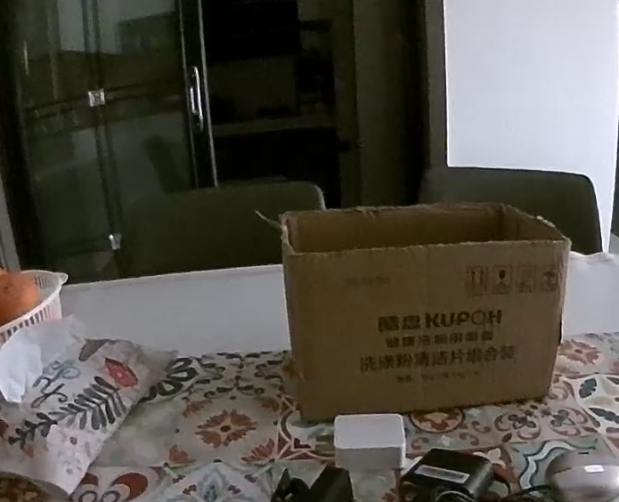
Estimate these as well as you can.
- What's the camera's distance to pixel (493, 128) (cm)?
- Approximately 158.6 centimetres
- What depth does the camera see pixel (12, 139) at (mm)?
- Approximately 1698 millimetres
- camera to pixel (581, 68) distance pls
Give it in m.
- Approximately 1.525 metres
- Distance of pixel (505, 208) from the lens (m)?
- Approximately 0.531 metres
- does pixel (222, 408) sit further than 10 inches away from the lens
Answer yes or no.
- Yes
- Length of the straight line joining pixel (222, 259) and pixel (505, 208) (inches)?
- Approximately 20.2 inches
